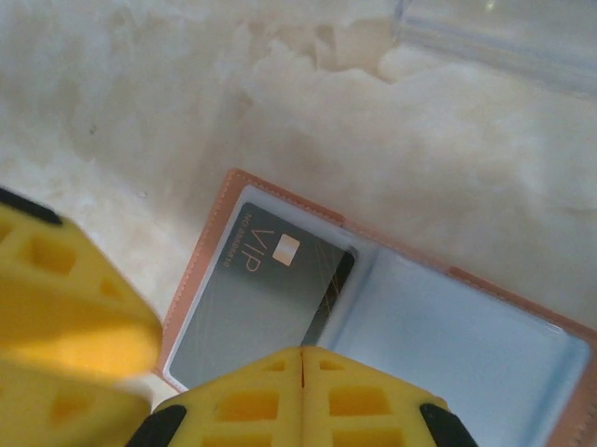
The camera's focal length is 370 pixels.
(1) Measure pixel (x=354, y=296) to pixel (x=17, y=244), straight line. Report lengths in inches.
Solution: I get 4in.
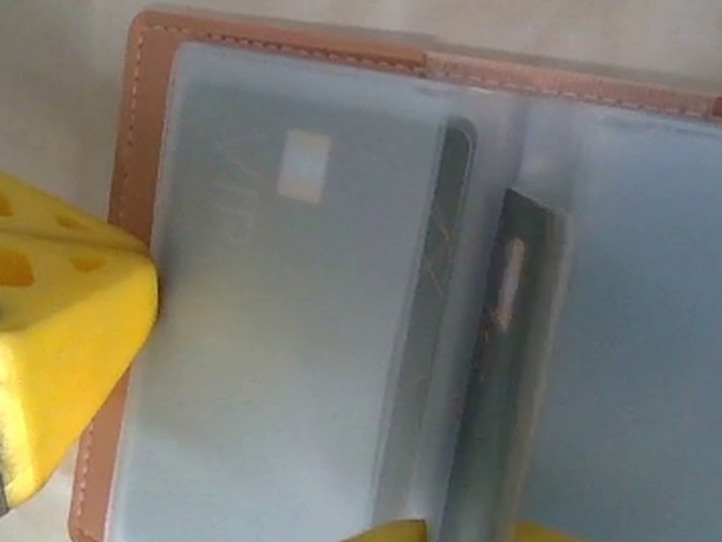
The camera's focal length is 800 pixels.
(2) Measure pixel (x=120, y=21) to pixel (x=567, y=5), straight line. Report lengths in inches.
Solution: I get 3in.
